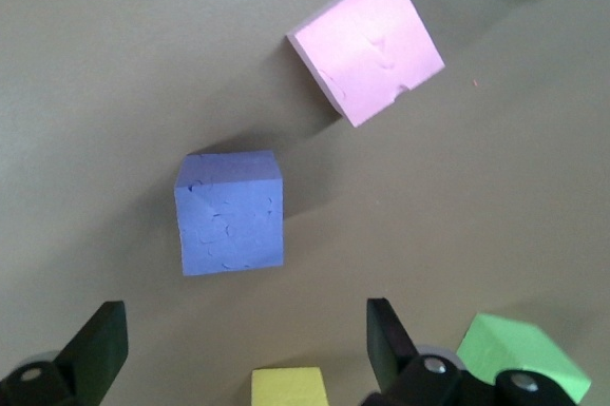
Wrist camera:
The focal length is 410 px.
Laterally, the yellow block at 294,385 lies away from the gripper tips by 29 millimeters right.
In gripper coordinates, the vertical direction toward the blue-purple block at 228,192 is up.
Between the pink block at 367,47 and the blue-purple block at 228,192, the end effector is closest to the blue-purple block.
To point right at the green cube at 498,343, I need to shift 189 millimeters right and 107 millimeters down.
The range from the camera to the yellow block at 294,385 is 333 millimeters.
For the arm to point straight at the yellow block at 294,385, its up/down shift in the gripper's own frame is 148 millimeters down.
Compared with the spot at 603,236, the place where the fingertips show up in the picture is lower.
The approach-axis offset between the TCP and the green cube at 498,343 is 142 millimeters.
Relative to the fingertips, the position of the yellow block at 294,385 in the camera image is lower.
